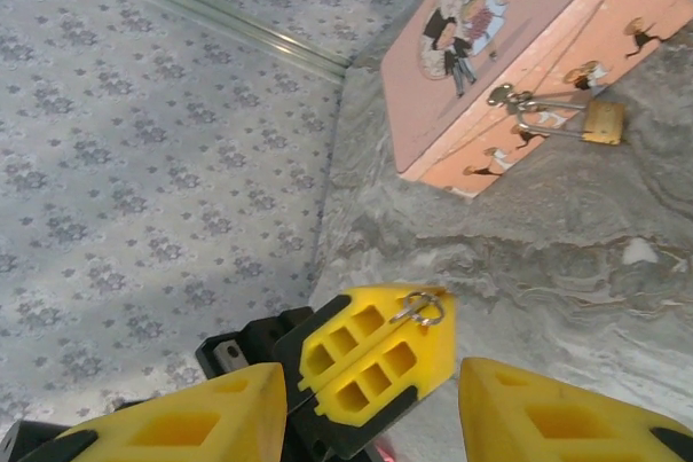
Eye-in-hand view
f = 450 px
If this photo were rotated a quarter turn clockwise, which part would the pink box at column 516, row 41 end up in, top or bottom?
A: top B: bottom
B
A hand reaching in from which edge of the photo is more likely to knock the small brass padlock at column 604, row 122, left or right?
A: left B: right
B
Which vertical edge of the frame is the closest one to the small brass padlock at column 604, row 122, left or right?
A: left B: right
B
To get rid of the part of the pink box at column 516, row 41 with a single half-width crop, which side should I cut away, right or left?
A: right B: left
A
